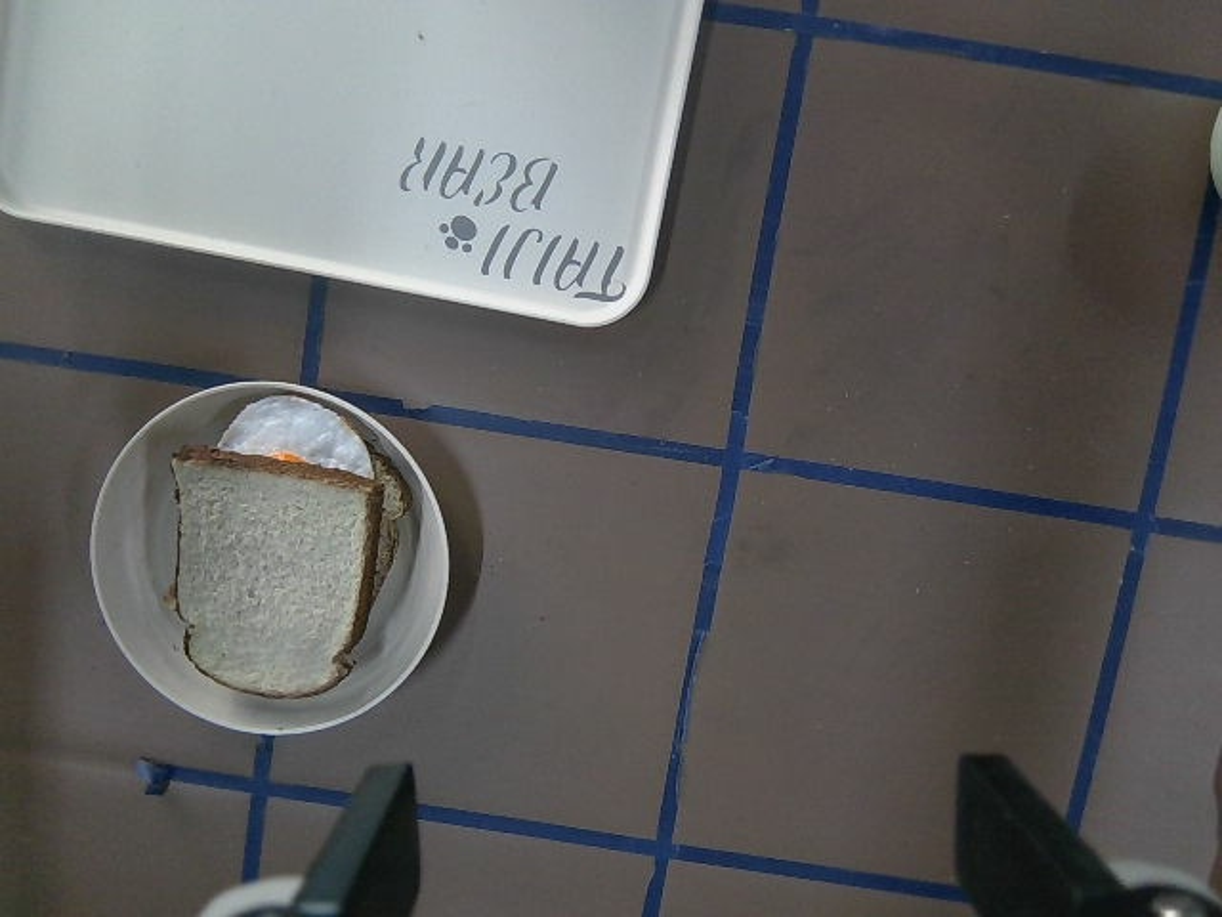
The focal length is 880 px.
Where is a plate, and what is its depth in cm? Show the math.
Pixel: (134, 539)
Opposite edges: (92, 558), (447, 558)
Size in pixels = 447 - 92 = 355 px
Real size ≈ 19.8 cm
Depth = focal length × real size / size in pixels = 880 × 19.8 / 355 = 49.1 cm
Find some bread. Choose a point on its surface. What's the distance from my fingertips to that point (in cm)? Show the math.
Where the fingertips would meet: pixel (682, 784), depth ≈ 16.0 cm
Bread: pixel (277, 535), depth ≈ 46.8 cm
Ahead = object depth - fingertip depth = 46.8 - 16.0 = 30.8 cm
Right of the fingertips ≈ -19.3 cm
Down from the fingertips ≈ -1.6 cm
Total distance = √(ahead² + right² + down²) = √(30.8² + (-19.3)² + (-1.6)²) = 36.4 cm
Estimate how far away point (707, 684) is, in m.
0.518
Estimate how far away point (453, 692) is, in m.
0.521
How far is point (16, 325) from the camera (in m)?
0.502
